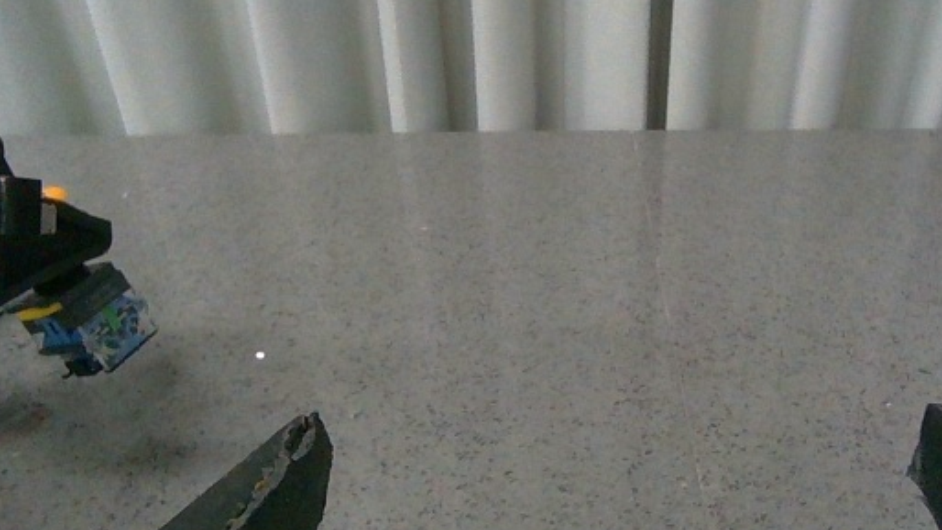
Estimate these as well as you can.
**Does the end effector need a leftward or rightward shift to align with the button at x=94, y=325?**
It's left for the button at x=94, y=325.

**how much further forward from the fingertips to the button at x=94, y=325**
About 17 cm.

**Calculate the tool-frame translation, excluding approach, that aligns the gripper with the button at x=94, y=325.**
Go 19 cm to the left and 10 cm down.

